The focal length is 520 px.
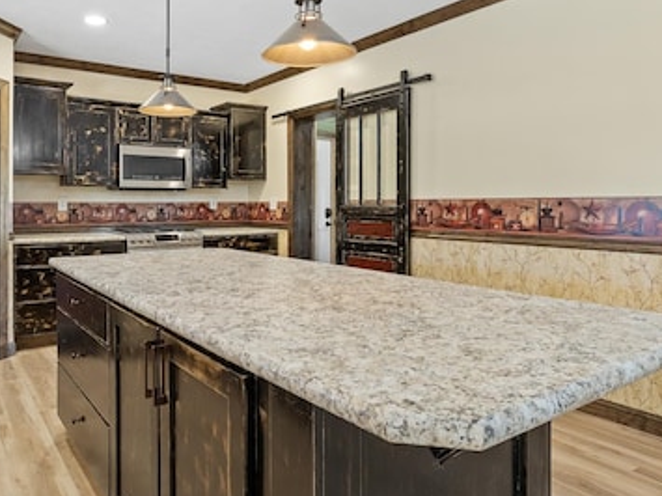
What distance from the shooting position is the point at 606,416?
315cm

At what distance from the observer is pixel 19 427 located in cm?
248

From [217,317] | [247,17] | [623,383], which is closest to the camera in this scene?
[623,383]

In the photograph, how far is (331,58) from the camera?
76.1 inches

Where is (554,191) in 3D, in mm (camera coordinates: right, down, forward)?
(1243, -341, 3258)

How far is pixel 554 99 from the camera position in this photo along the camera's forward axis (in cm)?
323

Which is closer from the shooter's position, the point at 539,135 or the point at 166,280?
the point at 166,280

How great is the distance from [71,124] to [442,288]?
3820 millimetres

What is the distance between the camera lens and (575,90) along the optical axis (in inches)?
124

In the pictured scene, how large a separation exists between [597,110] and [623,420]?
5.35ft

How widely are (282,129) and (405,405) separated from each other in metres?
4.86

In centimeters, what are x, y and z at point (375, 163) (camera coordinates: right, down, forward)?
(32, -69, 425)

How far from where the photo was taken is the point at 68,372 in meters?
2.16

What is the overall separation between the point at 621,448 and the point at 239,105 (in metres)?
4.17

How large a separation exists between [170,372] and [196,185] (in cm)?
414

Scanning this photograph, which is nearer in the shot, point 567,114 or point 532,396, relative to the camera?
point 532,396

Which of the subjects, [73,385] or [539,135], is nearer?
[73,385]

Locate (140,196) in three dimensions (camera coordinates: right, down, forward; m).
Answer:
(-1.93, -0.52, 4.97)

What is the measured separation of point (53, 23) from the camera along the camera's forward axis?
3.44m

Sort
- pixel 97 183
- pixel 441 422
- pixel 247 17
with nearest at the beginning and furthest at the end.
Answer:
pixel 441 422
pixel 247 17
pixel 97 183

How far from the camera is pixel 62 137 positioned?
4.07 metres

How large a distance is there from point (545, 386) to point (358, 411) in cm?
29

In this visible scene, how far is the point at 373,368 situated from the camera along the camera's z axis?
87 cm
